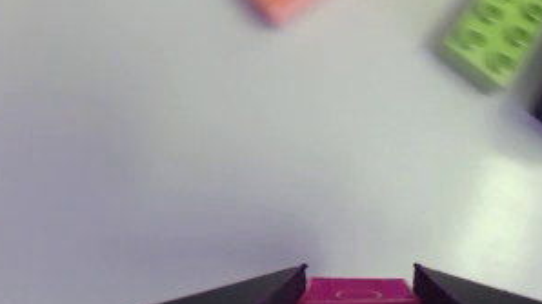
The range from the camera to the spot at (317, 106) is 0.176m.
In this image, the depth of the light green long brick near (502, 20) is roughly 0.149m.
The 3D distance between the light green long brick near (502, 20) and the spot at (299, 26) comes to 0.089m.
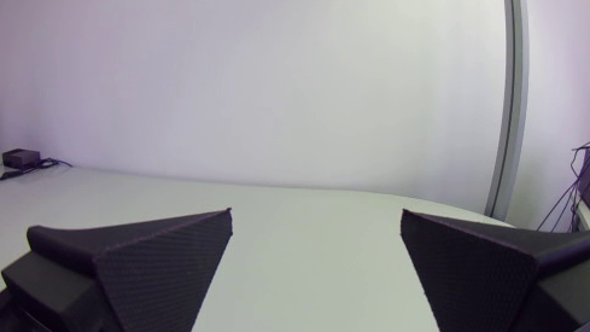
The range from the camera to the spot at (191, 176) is 0.829m.
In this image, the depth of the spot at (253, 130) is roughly 0.784m.
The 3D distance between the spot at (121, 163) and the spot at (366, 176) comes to 0.825m.
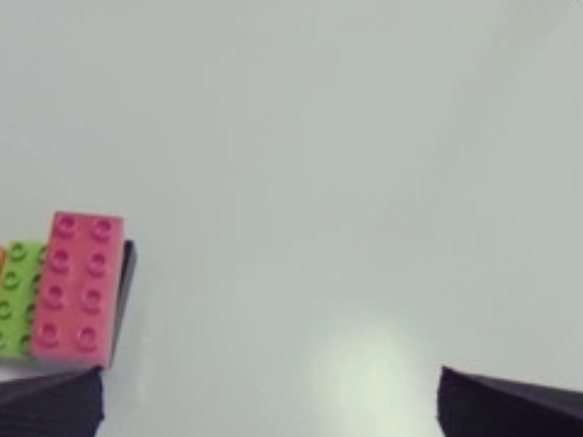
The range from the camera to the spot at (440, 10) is 0.439m.
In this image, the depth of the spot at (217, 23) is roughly 0.391m.
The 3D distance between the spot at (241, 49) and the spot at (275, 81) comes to 0.038m.
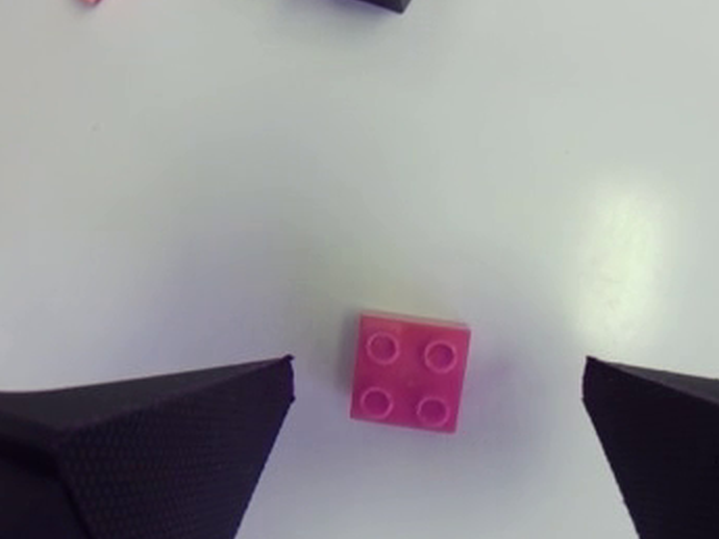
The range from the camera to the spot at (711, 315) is 0.130m.
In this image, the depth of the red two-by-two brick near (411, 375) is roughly 0.129m.
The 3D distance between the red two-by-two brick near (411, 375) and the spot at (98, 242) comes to 0.135m.
